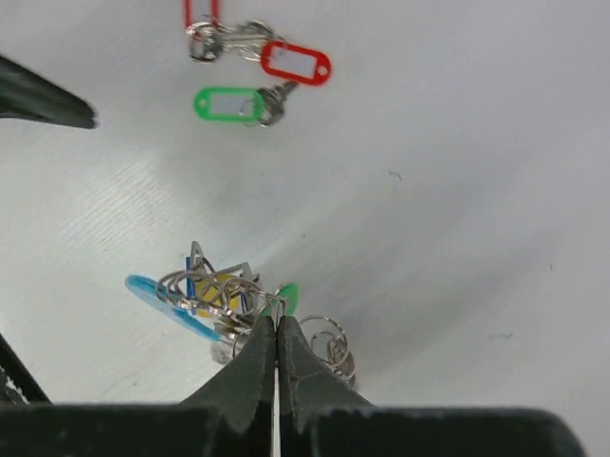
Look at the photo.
How far away does the red tag at (287,61) sit from the point where this was shot?
(A) 630 millimeters (B) 295 millimeters

(B)

Tell me how far into the scene the green-tagged key at (240,105) sits, measured from the camera.
(A) 201 millimeters (B) 301 millimeters

(B)

Let me know the length of the green-tagged key at (240,105).
(A) 32 millimeters (B) 49 millimeters

(B)

I'm curious how wide the green-tagged key at (240,105) is.
(A) 43 millimeters (B) 22 millimeters

(B)

I'd like the real length of the red tag at (287,61), please.
(A) 75 millimeters (B) 47 millimeters (C) 193 millimeters (D) 120 millimeters

(B)

Distance of the green-tagged key at (240,105) relative to the red tag at (287,61)?
(A) 134 millimeters (B) 42 millimeters (C) 75 millimeters (D) 24 millimeters

(B)

